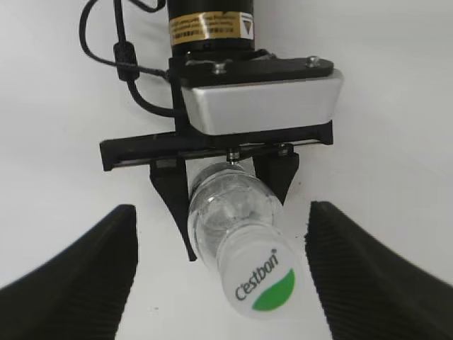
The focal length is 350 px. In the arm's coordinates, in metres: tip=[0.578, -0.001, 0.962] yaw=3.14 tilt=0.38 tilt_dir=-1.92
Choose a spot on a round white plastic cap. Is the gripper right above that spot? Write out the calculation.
Round white plastic cap: at (259, 278)
Spot straight below the gripper: (203, 191)
Error right in the picture ≈ 0.014 m
Error up in the picture ≈ -0.019 m
Picture right, in the arm's axes = (cos(yaw), sin(yaw)) = (cos(3.14), sin(3.14)) = (-1.000, 0.002)
Picture up, in the arm's axes = (-sin(yaw), cos(yaw)) = (-0.002, -1.000)
Move = error right · picture right + error up · picture up = 0.014 · (-1.000, 0.002) + (-0.019) · (-0.002, -1.000) = (-0.014, 0.019) m
Target = tip + move = (0.578, -0.001) + (-0.014, 0.019) = (0.564, 0.018) m
Distance to move = √((-0.014)² + 0.019²) = 0.024 m
Lined up (within 0.02 m)? 0.024 ≥ 0.02, so no
